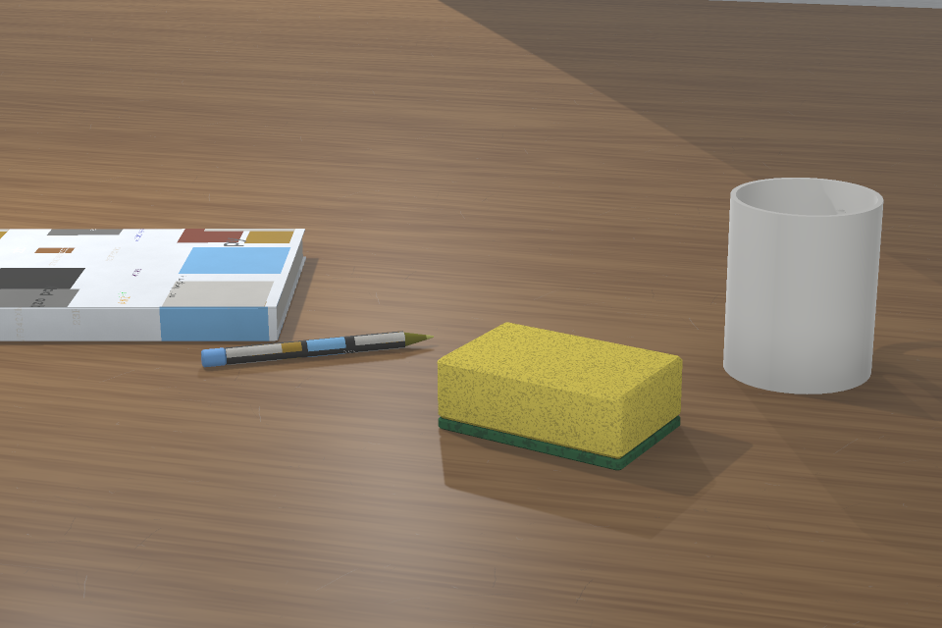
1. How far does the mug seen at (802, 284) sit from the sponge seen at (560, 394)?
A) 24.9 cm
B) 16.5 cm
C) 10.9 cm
B
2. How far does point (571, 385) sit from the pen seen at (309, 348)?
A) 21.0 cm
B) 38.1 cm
A
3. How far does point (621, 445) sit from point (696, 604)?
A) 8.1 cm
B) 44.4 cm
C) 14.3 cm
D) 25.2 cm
C
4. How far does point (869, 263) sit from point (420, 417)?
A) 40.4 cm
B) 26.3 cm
B
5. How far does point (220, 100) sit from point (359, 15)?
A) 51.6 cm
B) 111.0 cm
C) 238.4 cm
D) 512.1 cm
A
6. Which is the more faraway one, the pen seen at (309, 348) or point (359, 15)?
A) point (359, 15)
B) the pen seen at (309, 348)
A
